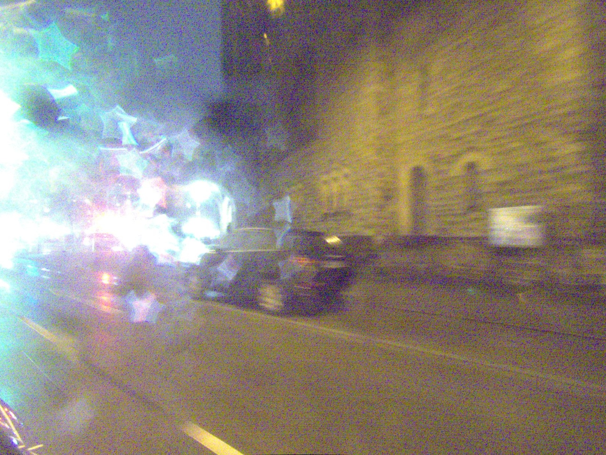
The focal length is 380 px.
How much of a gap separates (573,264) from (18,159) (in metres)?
84.7

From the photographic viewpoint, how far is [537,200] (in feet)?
29.6

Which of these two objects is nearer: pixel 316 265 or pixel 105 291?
pixel 316 265

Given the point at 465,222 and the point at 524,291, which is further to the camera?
the point at 465,222

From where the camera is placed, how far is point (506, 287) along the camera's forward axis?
9.37 meters

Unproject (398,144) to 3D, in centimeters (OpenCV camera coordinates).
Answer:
(365, -308, 1440)

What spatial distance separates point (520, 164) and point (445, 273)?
387 cm

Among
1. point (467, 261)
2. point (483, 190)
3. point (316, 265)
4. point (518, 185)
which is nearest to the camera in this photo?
point (316, 265)

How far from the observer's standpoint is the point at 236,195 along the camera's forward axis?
92.5ft

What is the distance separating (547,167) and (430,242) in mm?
4050

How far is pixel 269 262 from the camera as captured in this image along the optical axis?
272 inches

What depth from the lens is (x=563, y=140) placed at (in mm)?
8640

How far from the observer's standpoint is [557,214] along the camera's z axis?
872cm

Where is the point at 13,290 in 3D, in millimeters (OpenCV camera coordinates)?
(-8007, 1690, 10496)

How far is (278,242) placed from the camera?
7.00 m

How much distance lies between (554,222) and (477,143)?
3145 millimetres

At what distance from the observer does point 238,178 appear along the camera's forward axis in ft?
93.0

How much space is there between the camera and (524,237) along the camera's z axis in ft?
30.2

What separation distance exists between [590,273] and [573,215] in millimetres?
1294

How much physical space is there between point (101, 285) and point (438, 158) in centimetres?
1121

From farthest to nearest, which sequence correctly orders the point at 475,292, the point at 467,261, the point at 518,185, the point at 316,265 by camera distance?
the point at 467,261 > the point at 518,185 > the point at 475,292 > the point at 316,265

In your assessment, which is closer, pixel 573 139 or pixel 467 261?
pixel 573 139

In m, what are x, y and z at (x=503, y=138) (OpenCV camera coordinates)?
(5.38, -2.31, 10.08)
